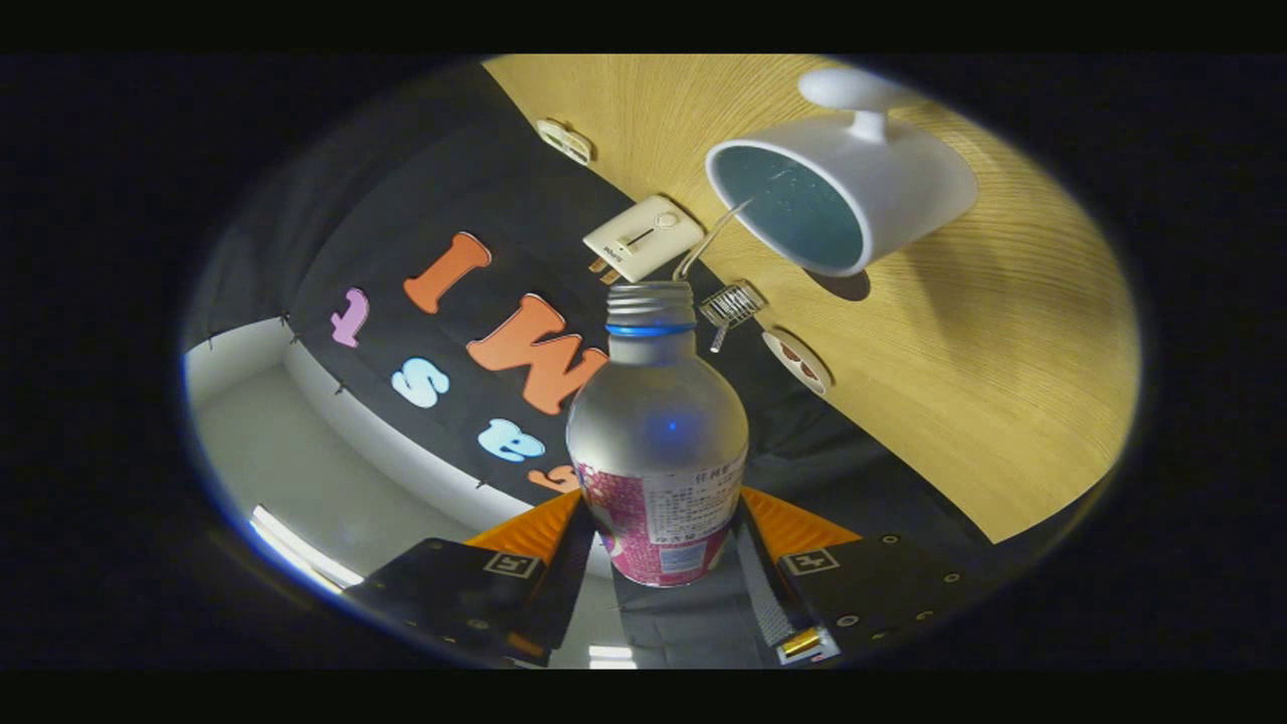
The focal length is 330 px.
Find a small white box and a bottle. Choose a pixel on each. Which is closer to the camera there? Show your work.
Small white box: pixel (644, 238), depth ≈ 45.8 cm
Bottle: pixel (659, 442), depth ≈ 9.6 cm
Compare the depths: 9.6 < 45.8
Answer: bottle
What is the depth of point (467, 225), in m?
0.687
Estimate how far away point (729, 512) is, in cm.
12.0
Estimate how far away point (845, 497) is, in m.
0.957
